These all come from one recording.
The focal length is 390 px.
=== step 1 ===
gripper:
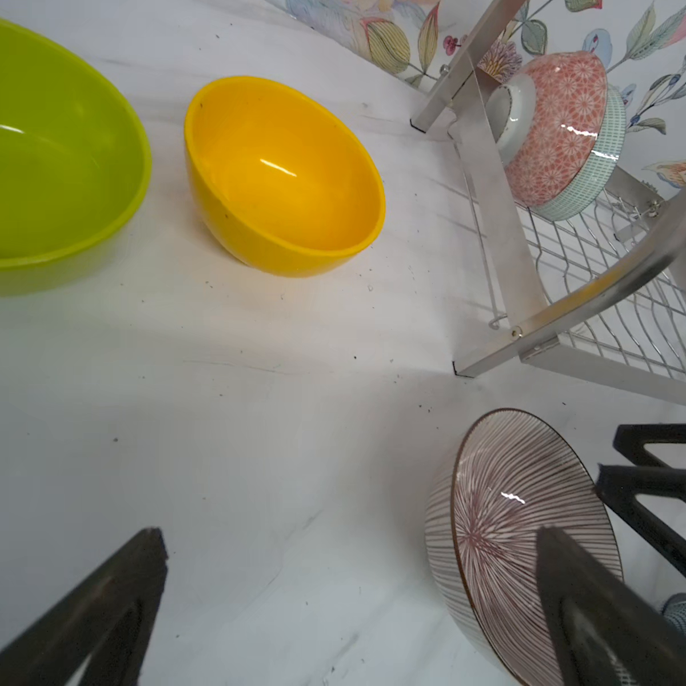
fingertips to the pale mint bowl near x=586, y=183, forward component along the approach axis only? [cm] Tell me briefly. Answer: 27.9 centimeters along the approach axis.
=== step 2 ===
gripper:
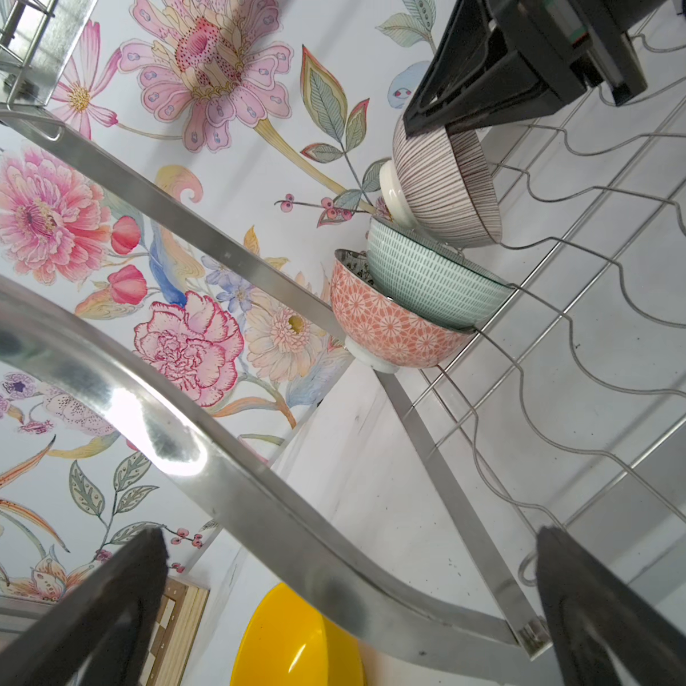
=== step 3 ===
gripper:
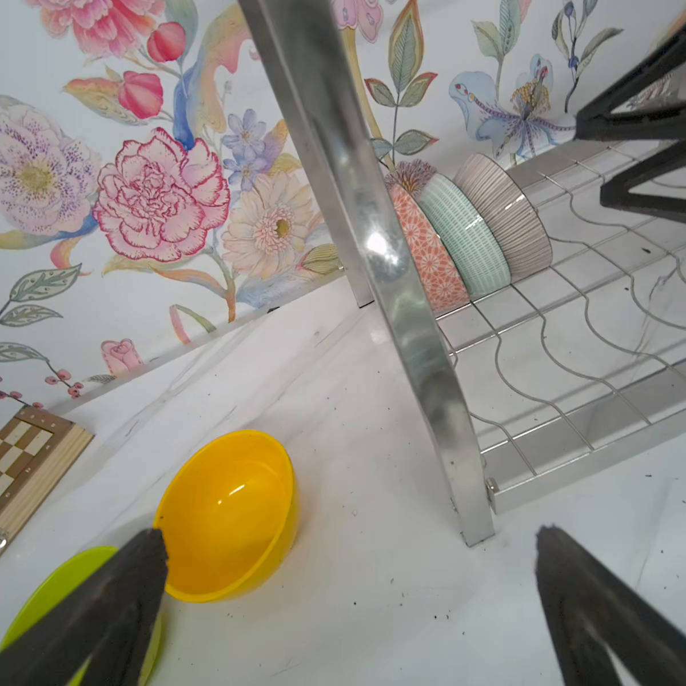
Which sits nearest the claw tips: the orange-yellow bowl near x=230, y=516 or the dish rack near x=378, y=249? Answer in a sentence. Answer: It's the dish rack that's closer.
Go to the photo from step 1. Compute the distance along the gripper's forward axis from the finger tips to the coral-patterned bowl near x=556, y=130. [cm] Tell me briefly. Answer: 26.6 centimeters ahead.
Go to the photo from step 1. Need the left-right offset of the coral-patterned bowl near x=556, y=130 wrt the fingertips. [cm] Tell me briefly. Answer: Estimate: 16.1 centimeters to the right.
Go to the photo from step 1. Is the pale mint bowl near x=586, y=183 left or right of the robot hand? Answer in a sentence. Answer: That's right.
